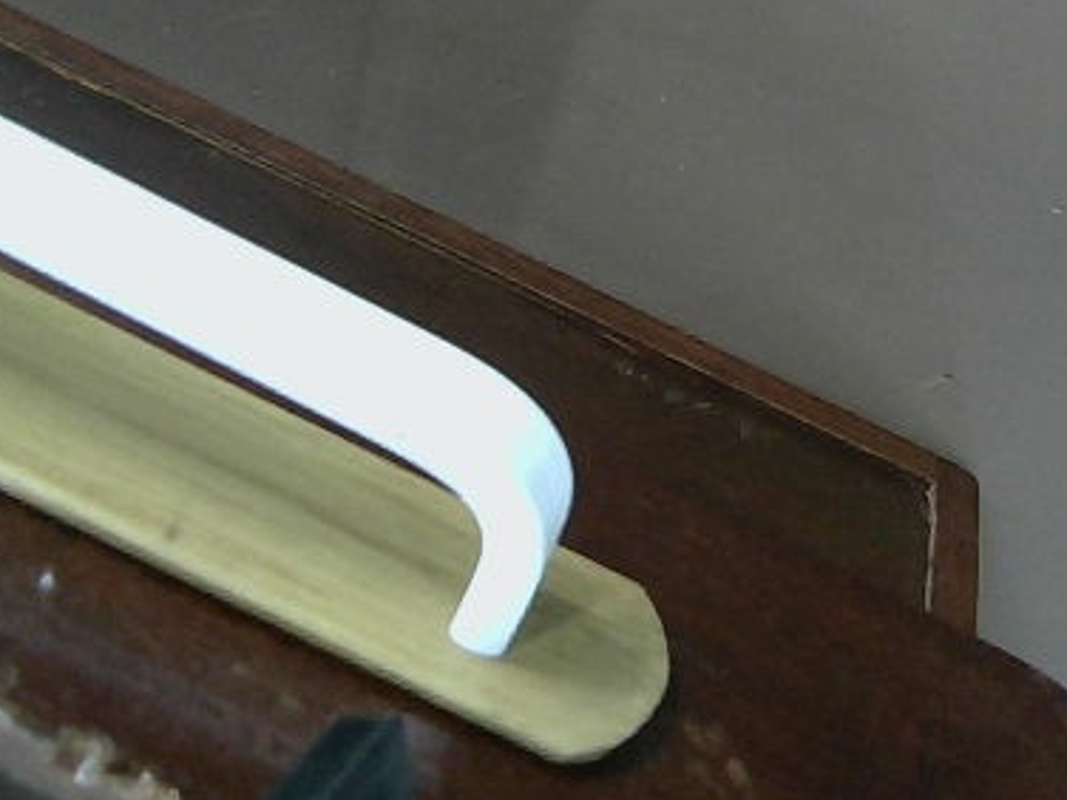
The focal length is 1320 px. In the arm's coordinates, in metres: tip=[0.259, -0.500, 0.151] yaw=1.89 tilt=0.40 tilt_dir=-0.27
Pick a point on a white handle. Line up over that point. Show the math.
White handle: pixel (66, 217)
Where the gripper would land: (874, 198)
Error right in the image ≈ -0.076 m
Error up in the image ≈ 0.064 m
Image right, in the arm's axes = (cos(yaw), sin(yaw)) = (cos(1.89), sin(1.89)) = (-0.314, 0.949)
Image up, in the arm's axes = (-sin(yaw), cos(yaw)) = (-0.949, -0.314)
Move = error right · image right + error up · image up = -0.076 · (-0.314, 0.949) + 0.064 · (-0.949, -0.314) = (-0.037, -0.092) m
Goal = tip + move = (0.259, -0.500) + (-0.037, -0.092) = (0.222, -0.592) m
Length of the move = √((-0.037)² + (-0.092)²) = 0.099 m
Lined up to begin with (within 0.02 m)? 0.099 ≥ 0.02, so no
